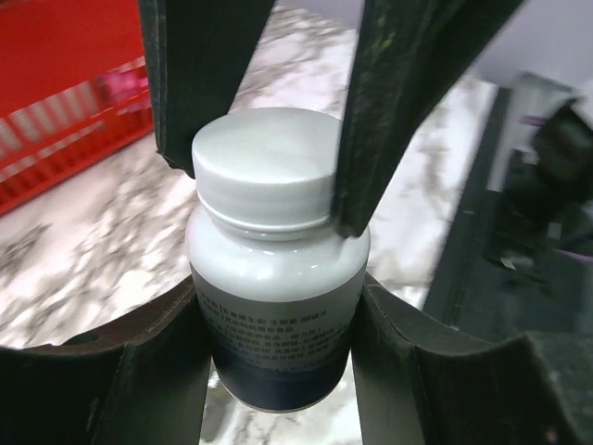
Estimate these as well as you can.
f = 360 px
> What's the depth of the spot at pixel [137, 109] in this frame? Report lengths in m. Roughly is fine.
About 0.40 m.
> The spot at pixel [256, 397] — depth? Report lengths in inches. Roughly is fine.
Approximately 4 in.
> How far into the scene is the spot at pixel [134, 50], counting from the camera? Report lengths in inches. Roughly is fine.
Approximately 14 in.
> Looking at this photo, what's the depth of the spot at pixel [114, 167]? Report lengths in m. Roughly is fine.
Somewhere near 0.42 m.
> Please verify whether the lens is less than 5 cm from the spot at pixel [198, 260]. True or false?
False
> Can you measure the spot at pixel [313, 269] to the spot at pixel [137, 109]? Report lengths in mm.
roughly 399 mm
